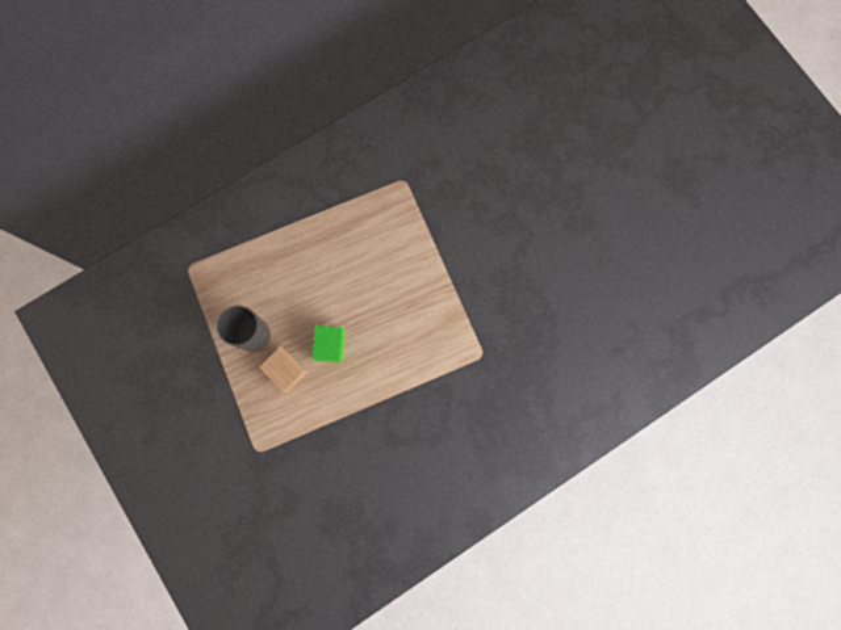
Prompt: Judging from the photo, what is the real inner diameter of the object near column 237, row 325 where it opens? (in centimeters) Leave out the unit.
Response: 5.2

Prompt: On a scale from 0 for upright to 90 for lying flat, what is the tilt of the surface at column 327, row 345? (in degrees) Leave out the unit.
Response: 90

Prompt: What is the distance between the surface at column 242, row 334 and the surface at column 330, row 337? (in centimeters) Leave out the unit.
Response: 13.8

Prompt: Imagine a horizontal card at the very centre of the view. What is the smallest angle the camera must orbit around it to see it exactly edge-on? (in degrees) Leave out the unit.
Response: 80

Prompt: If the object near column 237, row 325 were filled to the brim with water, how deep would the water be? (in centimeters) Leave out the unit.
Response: 8.1

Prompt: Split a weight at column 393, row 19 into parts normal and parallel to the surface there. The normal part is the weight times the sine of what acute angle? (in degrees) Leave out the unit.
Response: 0

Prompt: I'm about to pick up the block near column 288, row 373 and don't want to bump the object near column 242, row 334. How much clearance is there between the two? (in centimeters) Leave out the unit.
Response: 2.1

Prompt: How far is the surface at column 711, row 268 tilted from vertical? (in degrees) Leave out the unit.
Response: 90

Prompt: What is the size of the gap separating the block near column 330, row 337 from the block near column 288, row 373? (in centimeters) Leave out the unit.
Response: 1.8

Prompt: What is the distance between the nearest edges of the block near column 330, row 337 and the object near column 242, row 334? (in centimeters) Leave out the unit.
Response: 6.9

